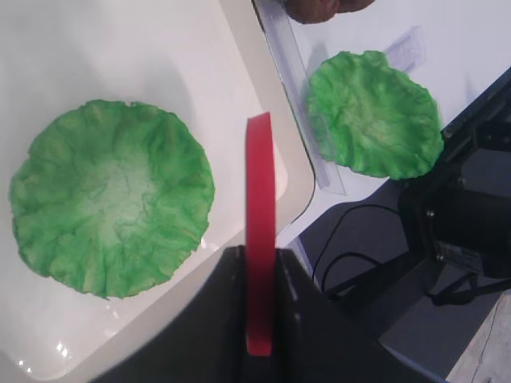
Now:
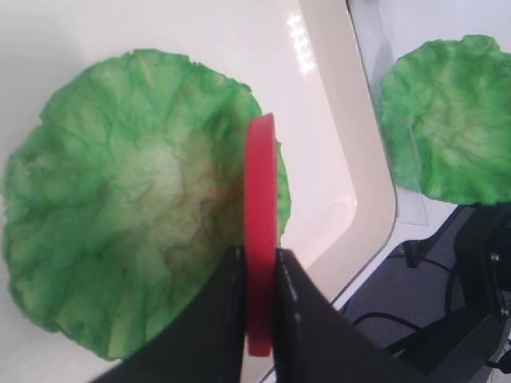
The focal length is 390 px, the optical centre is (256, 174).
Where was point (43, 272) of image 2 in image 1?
[38, 243]
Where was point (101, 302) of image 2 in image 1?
[77, 259]
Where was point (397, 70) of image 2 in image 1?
[321, 71]
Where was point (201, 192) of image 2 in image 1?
[141, 188]
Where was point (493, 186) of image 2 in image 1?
[396, 165]
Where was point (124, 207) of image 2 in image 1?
[87, 202]
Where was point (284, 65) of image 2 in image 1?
[217, 80]
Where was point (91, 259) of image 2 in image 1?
[68, 234]
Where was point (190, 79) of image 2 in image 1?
[128, 115]
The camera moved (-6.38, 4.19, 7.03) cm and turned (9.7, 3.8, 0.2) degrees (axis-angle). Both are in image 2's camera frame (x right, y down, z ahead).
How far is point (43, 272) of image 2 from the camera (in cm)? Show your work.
In image 1: (38, 243)
Lens distortion: small
Without the rotation = (38, 243) rotated by (-9.7, -3.8, -0.2) degrees = (-9, 319)
Parallax in x = -9 - 43 = -52 px
Pixels from centre = -9 - 256 = -265 px
Depth = (focal length × move right - pixels from centre × move ahead) / parallax = (390 × (-6.38) - (-265) × 7.03) / (-52) = (-2488.2 - (-1862.95)) / (-52) = -625.25 / (-52) = 12.0 cm
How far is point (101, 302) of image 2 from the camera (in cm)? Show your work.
In image 1: (77, 259)
Lens distortion: small
Without the rotation = (77, 259) rotated by (-9.7, -3.8, -0.2) degrees = (34, 337)
Parallax in x = 34 - 101 = -67 px
Pixels from centre = 34 - 256 = -222 px
Depth = (focal length × move right - pixels from centre × move ahead) / parallax = (390 × (-6.38) - (-222) × 7.03) / (-67) = (-2488.2 - (-1560.66)) / (-67) = -927.54 / (-67) = 13.8 cm
